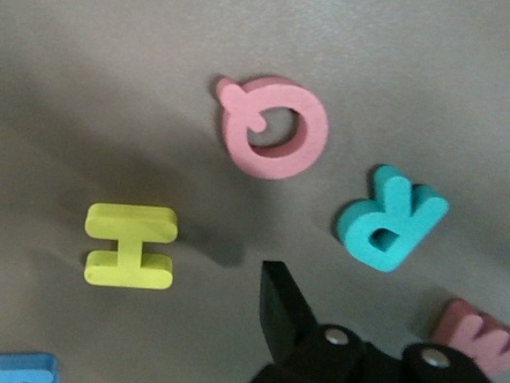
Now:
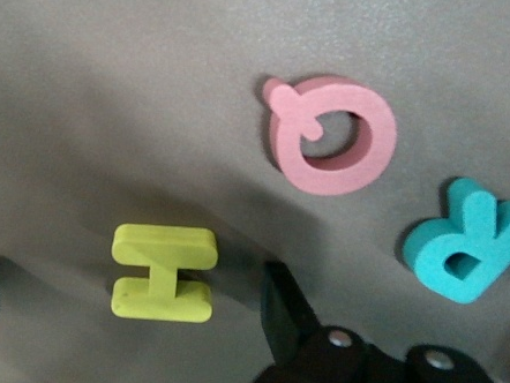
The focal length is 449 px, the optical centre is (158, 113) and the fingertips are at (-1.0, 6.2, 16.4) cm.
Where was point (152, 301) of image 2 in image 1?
[120, 271]
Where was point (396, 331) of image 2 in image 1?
[332, 297]
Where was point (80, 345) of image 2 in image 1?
[56, 308]
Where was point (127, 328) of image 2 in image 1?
[98, 293]
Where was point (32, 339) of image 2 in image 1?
[13, 302]
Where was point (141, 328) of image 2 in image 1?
[111, 293]
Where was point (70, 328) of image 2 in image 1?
[48, 293]
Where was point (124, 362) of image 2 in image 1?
[96, 323]
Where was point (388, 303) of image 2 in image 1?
[324, 273]
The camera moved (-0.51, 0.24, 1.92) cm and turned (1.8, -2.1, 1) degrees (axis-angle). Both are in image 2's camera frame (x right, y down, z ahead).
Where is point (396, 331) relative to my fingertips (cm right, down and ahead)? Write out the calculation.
Match in image 1: (332, 297)
Lens distortion: small
With the camera's turn undone = (332, 297) rotated by (-1.8, 2.1, -1) degrees = (357, 313)
Shift in x = 357 - 396 = -39 px
Pixels from centre = 357 - 158 = 199 px
Depth = (focal length × move right - pixels from centre × move ahead) / shift = (449 × (-0.51) - 199 × 1.92) / (-39) = (-228.99 - 382.08) / (-39) = -611.07 / (-39) = 15.7 cm
Right of the camera = (x - centre x) × depth / focal length = (396 - 158) × 15.7 / 449 = 8.3 cm
Down from the camera = (y - centre y) × depth / focal length = (331 - 113) × 15.7 / 449 = 7.6 cm
From the fingertips = (right, down, depth) - fingertips = (8.3, 7.6, 15.7) - (-1.0, 6.2, 16.4) = (9.3, 1.4, -0.7) cm
Between the fingers? no
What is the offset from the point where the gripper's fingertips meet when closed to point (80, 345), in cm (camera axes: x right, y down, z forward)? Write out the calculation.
Match in image 1: (56, 308)
Lens distortion: small
With the camera's turn undone = (56, 308) rotated by (-1.8, 2.1, -1) degrees = (75, 325)
Shift in y = 325 - 345 = -20 px
Pixels from centre = 325 - 113 = 212 px
Depth = (focal length × move down - pixels from centre × move ahead) / shift = (449 × 0.24 - 212 × 1.92) / (-20) = (107.76 - 407.04) / (-20) = -299.28 / (-20) = 15.0 cm
Right of the camera = (x - centre x) × depth / focal length = (80 - 158) × 15.0 / 449 = -2.6 cm
Down from the camera = (y - centre y) × depth / focal length = (345 - 113) × 15.0 / 449 = 7.8 cm
From the fingertips = (right, down, depth) - fingertips = (-2.6, 7.8, 15.0) - (-1.0, 6.2, 16.4) = (-1.6, 1.6, -1.4) cm
Between the fingers? maybe
